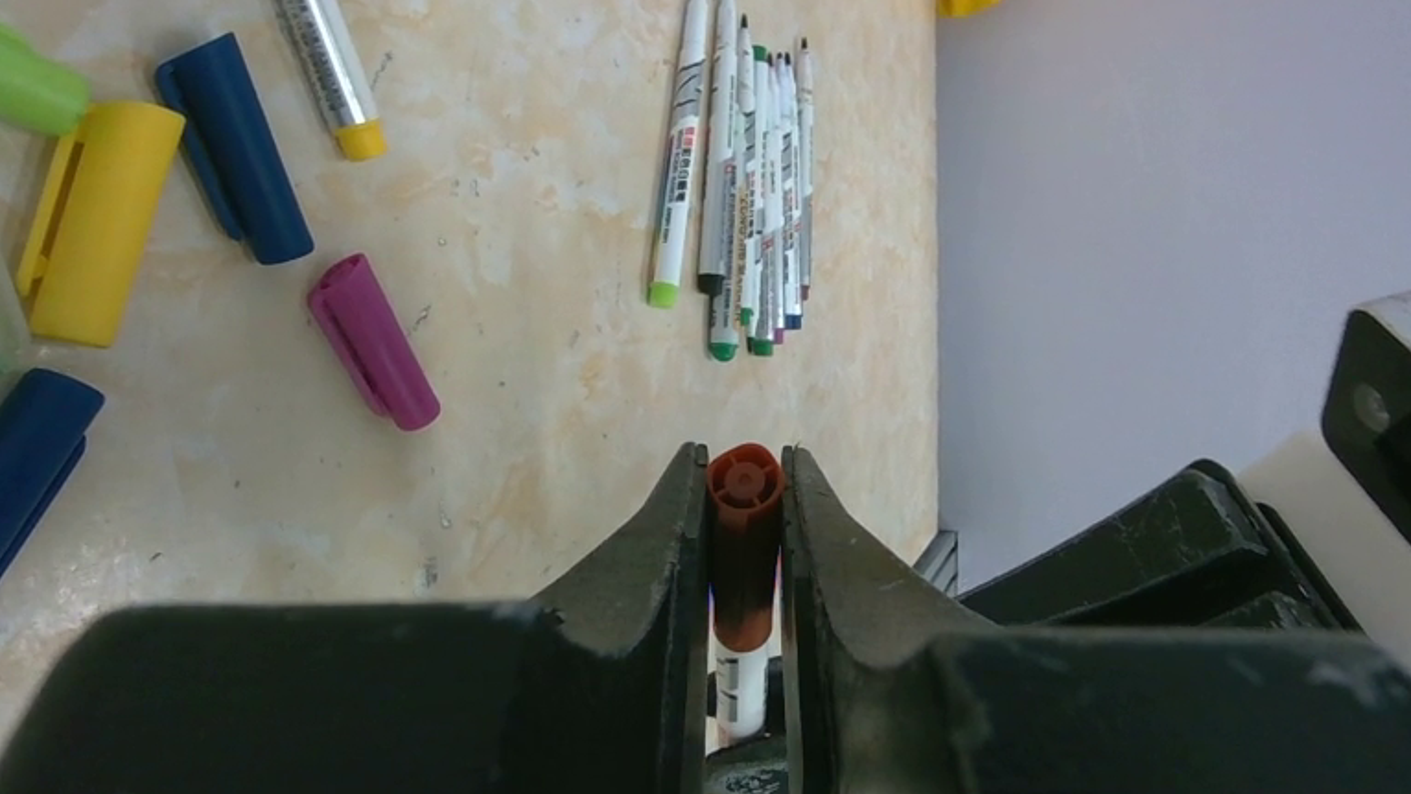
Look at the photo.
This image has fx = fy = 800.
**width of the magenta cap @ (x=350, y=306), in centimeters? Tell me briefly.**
For the magenta cap @ (x=350, y=306), the width is 1.4 centimeters.

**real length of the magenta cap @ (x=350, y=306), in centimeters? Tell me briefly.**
The span of the magenta cap @ (x=350, y=306) along its longest direction is 4.1 centimeters.

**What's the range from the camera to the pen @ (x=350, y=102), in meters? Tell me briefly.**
In camera coordinates, the pen @ (x=350, y=102) has a depth of 0.167 meters.

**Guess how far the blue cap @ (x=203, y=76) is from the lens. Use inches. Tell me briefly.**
In camera coordinates, the blue cap @ (x=203, y=76) has a depth of 5.5 inches.

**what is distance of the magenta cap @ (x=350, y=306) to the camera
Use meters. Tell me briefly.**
The camera is separated from the magenta cap @ (x=350, y=306) by 0.169 meters.

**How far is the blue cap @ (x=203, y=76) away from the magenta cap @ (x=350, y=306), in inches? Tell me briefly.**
As the crow flies, the blue cap @ (x=203, y=76) to the magenta cap @ (x=350, y=306) is 2.0 inches.

